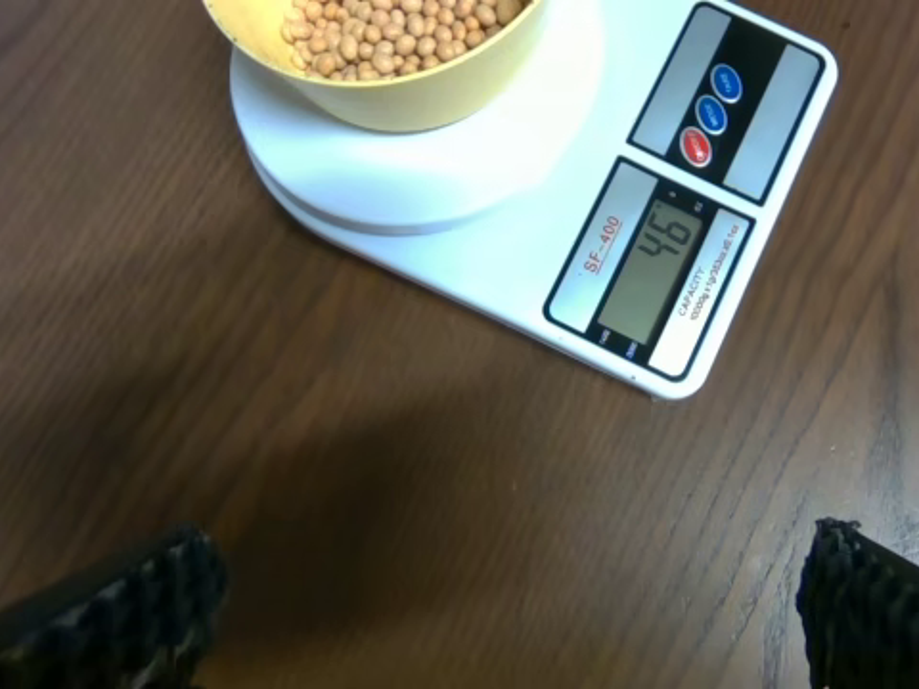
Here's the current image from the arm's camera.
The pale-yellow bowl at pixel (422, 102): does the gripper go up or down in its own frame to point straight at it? up
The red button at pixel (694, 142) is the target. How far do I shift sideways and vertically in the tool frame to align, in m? 0.066 right, 0.039 up
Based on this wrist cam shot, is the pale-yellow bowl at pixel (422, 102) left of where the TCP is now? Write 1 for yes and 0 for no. 1
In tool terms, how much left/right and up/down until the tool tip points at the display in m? 0.055 right, 0.010 up
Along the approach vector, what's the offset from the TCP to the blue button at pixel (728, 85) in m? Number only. 0.183
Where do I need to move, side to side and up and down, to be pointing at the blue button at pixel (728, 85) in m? 0.080 right, 0.058 up
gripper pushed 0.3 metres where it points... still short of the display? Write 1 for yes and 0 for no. 0
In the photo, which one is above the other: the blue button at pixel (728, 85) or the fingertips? the blue button at pixel (728, 85)
